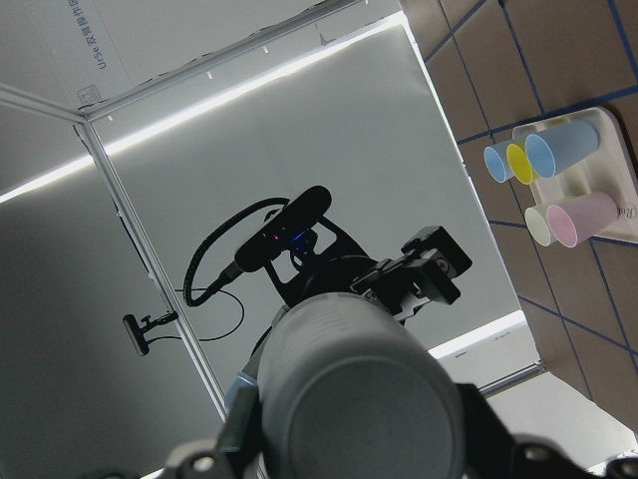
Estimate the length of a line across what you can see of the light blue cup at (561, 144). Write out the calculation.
True size ≈ 6.3 cm
Edge pixels: (553, 128), (572, 164)
Apparent size = √((572 - 553)² + (164 - 128)²) = 41 px
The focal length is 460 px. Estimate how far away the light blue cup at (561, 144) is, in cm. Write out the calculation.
Depth = focal length · true size / apparent size = 460 · 6.3 / 41 = 70.7 cm
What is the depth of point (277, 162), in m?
2.475
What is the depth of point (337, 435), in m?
0.138
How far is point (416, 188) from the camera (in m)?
2.518
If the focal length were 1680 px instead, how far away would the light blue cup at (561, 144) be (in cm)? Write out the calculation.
Depth = focal length · true size / apparent size = 1680 · 6.3 / 41 = 258.1 cm
